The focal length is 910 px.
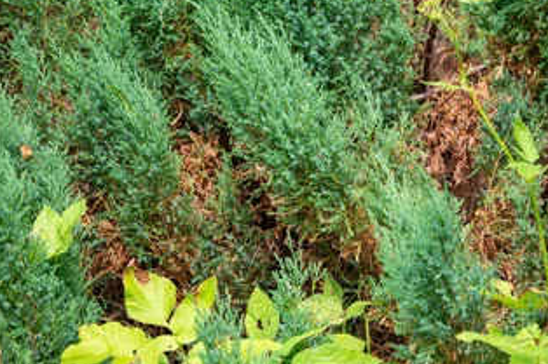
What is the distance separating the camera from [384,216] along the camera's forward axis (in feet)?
8.36

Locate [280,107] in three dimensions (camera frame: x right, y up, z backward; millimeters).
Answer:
(18, 216, -2628)

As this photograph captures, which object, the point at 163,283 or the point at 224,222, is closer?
the point at 163,283

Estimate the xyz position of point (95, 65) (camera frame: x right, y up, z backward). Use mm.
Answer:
(-561, 369, -2921)

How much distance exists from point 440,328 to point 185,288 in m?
0.97

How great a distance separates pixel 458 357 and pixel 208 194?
106cm

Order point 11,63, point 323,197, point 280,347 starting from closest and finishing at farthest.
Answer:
point 280,347
point 323,197
point 11,63

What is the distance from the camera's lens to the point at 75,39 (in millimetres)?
3385

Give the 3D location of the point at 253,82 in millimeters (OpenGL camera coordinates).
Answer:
(-58, 291, -2675)

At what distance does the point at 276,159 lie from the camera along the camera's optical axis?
2.64 meters

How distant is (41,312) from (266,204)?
0.88 meters

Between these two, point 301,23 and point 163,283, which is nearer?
point 163,283

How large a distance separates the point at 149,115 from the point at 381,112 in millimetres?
738

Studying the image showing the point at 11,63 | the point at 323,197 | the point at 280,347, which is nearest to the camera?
the point at 280,347

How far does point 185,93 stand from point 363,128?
0.73 meters

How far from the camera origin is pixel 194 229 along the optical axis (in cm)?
289

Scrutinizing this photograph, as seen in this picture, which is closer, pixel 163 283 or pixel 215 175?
pixel 163 283

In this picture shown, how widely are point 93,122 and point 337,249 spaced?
88 cm

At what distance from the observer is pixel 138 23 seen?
328 cm

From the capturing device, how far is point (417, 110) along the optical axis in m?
3.02

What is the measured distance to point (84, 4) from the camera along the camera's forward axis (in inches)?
139

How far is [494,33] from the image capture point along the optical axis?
9.45ft

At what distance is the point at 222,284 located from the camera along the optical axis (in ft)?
9.51
